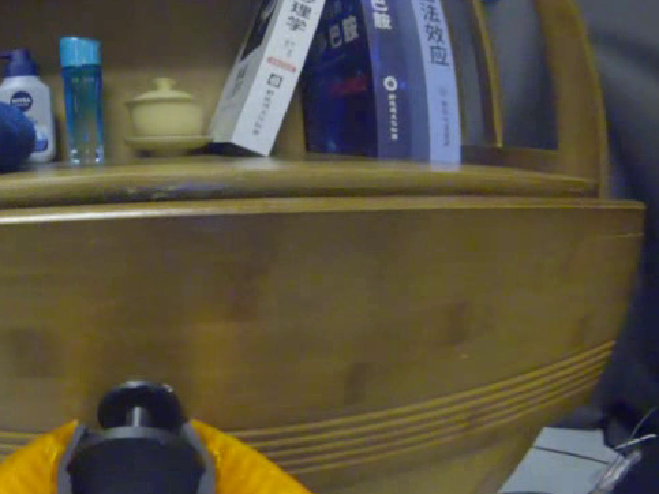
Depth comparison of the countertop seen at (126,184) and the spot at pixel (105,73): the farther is the spot at pixel (105,73).
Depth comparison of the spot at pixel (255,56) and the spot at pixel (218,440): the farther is the spot at pixel (255,56).
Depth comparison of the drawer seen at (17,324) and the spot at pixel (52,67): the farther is the spot at pixel (52,67).
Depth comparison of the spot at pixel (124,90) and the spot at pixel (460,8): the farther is the spot at pixel (124,90).
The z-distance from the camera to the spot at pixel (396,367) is 185 millimeters.
